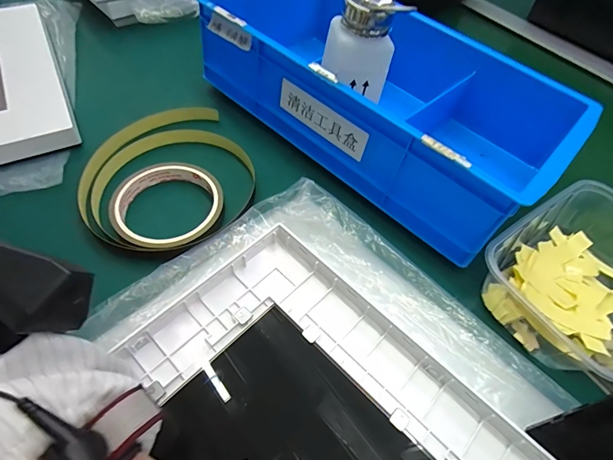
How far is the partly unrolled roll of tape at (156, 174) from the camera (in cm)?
33.5
